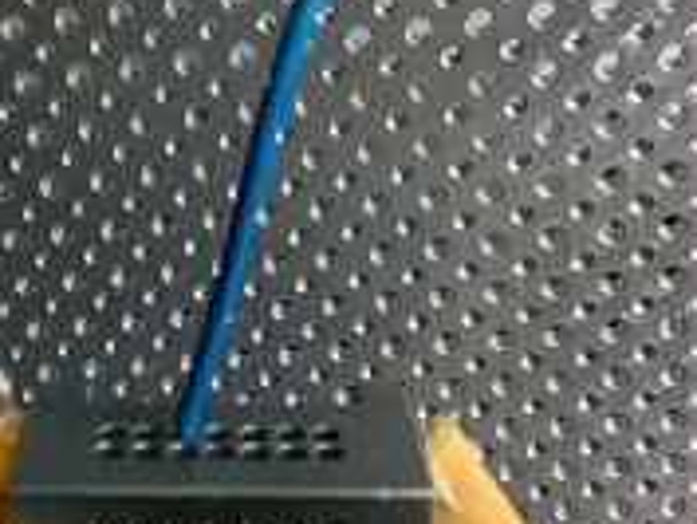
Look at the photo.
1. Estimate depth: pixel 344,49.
41.1 centimetres
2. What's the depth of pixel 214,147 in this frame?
42.8 centimetres
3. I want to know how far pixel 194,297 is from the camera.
45.4 centimetres
